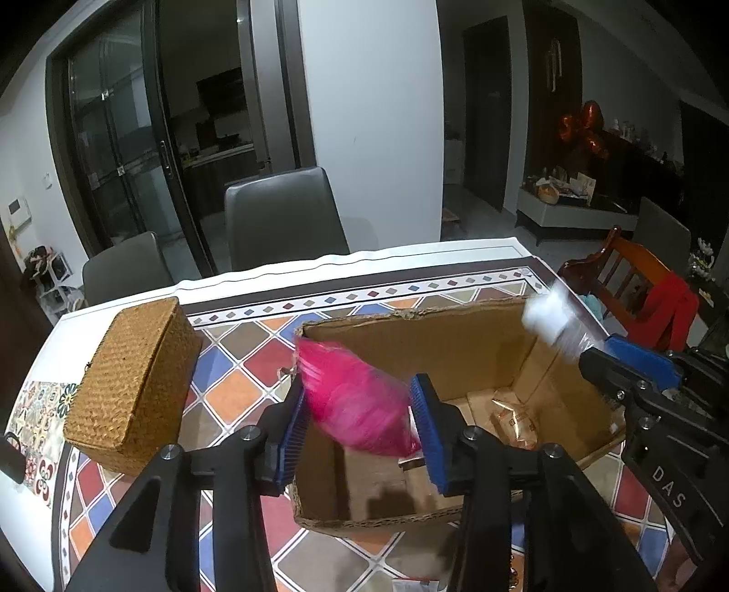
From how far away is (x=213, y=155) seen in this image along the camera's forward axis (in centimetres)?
256.5

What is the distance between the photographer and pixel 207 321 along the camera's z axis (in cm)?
46.1

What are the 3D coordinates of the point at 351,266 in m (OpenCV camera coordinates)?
(-0.018, -0.085, 0.547)

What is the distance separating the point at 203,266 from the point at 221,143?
234.2cm

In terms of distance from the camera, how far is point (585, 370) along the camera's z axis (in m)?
0.12

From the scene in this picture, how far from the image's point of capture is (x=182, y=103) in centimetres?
213.3

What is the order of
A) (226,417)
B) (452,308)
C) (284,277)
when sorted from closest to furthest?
(452,308), (226,417), (284,277)

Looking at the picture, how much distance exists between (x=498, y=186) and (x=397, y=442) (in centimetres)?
300.6

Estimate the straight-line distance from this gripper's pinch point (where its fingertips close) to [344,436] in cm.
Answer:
3.5

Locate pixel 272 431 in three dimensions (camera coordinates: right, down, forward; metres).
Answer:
(-0.028, 0.038, 0.078)

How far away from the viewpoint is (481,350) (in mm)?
249

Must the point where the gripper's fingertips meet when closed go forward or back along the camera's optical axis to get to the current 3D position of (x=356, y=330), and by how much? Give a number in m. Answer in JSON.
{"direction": "forward", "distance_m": 0.085}

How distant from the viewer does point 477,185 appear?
9.391 ft

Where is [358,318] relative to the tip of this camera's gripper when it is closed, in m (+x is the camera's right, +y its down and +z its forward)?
(-0.002, -0.028, 0.083)

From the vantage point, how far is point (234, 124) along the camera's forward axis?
261.8 cm

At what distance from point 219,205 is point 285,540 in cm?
357.1

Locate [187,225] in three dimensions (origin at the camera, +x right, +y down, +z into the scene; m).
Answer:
(-0.954, -0.464, 1.276)

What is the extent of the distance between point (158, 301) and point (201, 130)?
3.58 meters

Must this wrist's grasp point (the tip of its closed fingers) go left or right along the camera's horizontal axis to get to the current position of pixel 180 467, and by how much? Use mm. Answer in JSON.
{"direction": "left", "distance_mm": 50}

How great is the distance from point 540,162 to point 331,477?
8.772 feet

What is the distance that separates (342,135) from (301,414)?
1.24m

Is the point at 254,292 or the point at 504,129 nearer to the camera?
the point at 254,292

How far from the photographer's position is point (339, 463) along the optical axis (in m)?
0.26

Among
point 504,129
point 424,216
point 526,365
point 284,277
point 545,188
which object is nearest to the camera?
point 526,365

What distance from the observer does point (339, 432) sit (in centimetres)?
9.8

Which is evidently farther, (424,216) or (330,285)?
(424,216)

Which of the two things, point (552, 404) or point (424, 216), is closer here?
point (552, 404)
